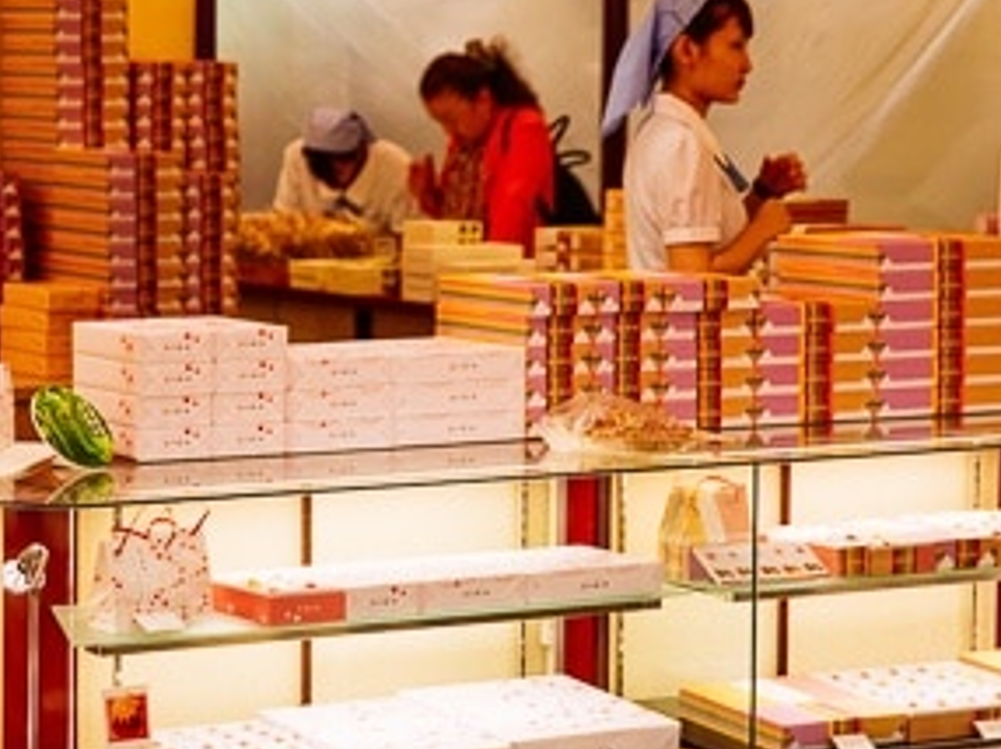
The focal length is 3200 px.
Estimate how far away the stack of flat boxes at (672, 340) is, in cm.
563.7
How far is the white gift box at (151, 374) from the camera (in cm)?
511.7
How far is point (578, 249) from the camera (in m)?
9.969
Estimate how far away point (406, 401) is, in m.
5.301
